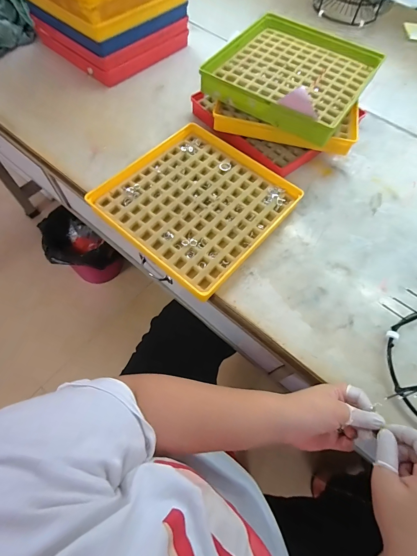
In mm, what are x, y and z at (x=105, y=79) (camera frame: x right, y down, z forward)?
(-234, -451, 657)

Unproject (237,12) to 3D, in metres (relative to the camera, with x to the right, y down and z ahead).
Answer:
(0.083, -0.772, 0.842)

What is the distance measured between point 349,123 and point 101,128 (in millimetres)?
503

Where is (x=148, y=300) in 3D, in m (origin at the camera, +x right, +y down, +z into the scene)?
(-0.261, 0.097, 1.261)

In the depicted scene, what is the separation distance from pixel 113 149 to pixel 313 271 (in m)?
0.461

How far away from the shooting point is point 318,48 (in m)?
0.609

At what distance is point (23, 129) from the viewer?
59.1 cm

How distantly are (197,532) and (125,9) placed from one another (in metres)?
0.842

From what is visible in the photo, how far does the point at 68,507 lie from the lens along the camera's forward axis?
18.0 cm

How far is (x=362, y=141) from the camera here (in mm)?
611

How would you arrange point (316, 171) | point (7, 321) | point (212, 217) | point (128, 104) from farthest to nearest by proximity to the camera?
1. point (7, 321)
2. point (128, 104)
3. point (316, 171)
4. point (212, 217)

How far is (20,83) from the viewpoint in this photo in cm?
65.9

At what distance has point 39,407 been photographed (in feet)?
0.816

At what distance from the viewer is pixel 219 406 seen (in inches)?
13.87

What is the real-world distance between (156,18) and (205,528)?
35.51 inches

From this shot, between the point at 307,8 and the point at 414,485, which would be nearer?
the point at 414,485

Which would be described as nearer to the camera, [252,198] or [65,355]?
[252,198]

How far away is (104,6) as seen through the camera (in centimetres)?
54.9

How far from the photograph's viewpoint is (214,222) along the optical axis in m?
0.490

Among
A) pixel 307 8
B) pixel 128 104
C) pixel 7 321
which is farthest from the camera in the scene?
pixel 7 321

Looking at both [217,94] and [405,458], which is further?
[217,94]

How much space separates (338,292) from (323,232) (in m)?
0.119

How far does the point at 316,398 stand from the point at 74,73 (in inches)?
32.40
